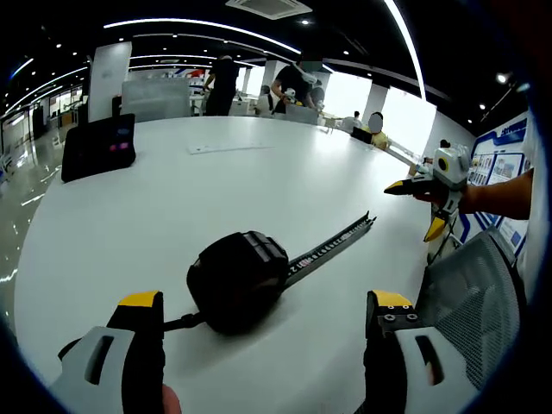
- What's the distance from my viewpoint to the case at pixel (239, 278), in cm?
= 11.2
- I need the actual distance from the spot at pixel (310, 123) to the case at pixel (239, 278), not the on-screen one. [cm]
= 173.5
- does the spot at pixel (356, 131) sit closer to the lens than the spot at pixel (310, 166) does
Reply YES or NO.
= NO
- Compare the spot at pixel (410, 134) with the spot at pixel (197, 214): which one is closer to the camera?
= spot at pixel (197, 214)
